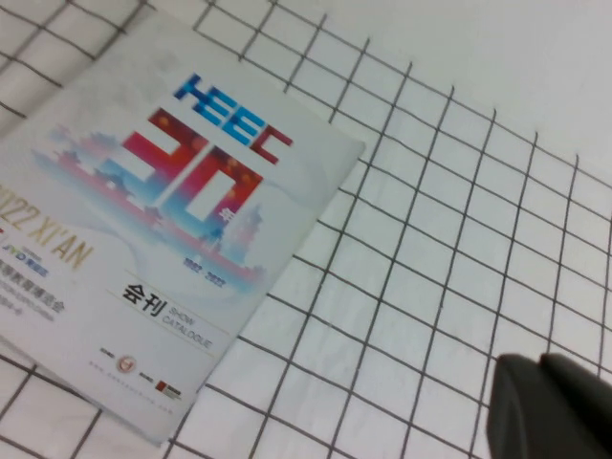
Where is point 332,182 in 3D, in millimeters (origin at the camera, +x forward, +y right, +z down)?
(481, 23, -50)

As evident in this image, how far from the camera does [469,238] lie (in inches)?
19.91

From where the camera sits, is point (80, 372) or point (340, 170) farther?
point (340, 170)

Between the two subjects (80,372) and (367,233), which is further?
(367,233)

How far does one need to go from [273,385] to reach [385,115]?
0.28 m

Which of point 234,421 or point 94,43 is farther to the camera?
point 94,43

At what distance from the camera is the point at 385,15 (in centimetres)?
55.5

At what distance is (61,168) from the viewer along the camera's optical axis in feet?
1.35

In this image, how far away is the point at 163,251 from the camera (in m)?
0.41

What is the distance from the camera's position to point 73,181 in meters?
0.41

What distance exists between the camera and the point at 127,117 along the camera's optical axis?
446 mm

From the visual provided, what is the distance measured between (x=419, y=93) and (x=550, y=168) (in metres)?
0.15

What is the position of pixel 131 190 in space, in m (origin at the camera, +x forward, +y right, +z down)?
(0.420, -0.124, -0.037)

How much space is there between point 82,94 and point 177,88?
72 millimetres

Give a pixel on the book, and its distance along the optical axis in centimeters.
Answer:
(162, 220), 41.7 centimeters

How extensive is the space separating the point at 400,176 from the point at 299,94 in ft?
0.38

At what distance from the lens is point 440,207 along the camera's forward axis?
511mm

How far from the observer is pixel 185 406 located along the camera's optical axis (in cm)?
35.8
